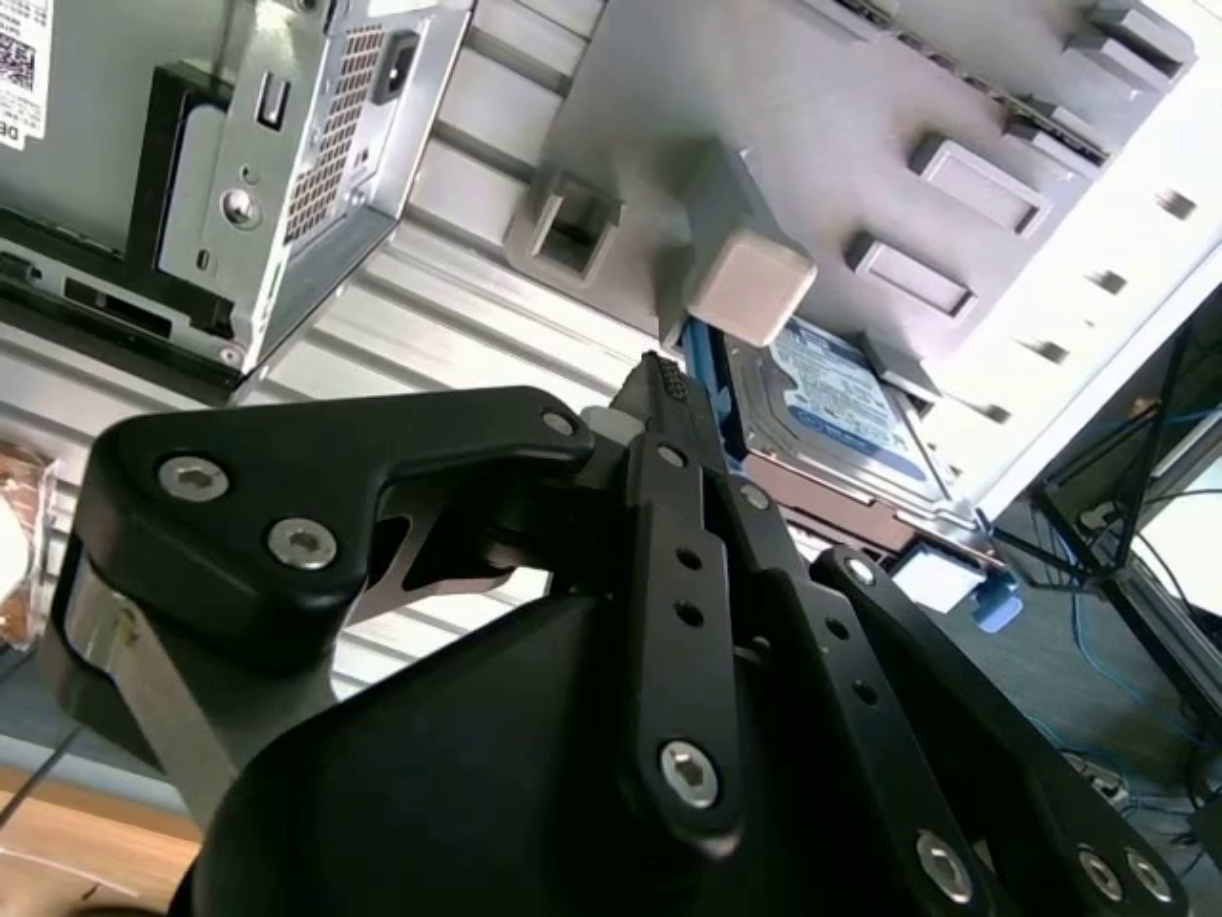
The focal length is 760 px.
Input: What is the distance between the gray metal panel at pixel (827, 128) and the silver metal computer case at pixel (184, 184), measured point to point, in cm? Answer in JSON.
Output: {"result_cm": 24.7}
